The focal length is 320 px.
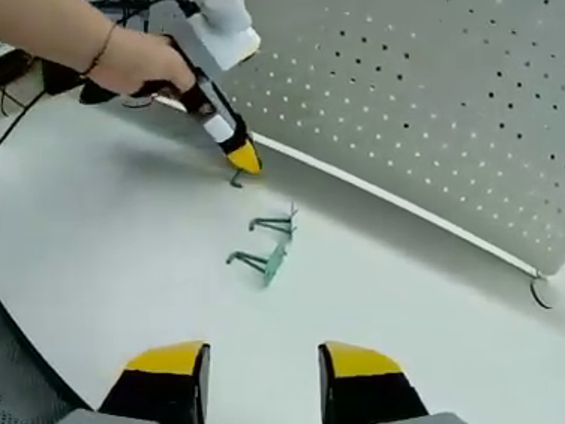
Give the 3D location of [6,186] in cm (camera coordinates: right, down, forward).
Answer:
(-32.1, -2.5, 26.5)

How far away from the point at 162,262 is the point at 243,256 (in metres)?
0.070

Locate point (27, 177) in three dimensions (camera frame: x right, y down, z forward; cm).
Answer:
(-30.2, -3.7, 28.5)

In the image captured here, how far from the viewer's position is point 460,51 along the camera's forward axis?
0.854 feet

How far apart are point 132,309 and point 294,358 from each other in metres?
0.126

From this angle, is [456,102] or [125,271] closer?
[125,271]

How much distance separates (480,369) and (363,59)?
13.34 inches

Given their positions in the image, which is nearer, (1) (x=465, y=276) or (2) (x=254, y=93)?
(1) (x=465, y=276)

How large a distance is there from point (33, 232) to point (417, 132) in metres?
0.419

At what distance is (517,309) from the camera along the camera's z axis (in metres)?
0.284

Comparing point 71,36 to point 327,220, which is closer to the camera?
point 71,36

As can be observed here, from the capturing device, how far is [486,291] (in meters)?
0.299

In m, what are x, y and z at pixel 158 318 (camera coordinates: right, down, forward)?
(-0.091, 0.080, 0.213)

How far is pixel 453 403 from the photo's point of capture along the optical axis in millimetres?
195

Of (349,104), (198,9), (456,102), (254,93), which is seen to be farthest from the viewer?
(254,93)

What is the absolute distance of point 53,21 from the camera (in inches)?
6.90

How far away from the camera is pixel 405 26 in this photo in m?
0.274

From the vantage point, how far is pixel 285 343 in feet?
0.726

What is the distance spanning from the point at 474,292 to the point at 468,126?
0.181 meters

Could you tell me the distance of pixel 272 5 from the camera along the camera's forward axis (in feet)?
1.063

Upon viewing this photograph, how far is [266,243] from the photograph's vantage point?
0.970ft

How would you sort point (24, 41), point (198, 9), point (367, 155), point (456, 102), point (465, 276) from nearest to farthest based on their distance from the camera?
point (24, 41)
point (198, 9)
point (456, 102)
point (465, 276)
point (367, 155)

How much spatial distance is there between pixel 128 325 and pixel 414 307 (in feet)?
0.800
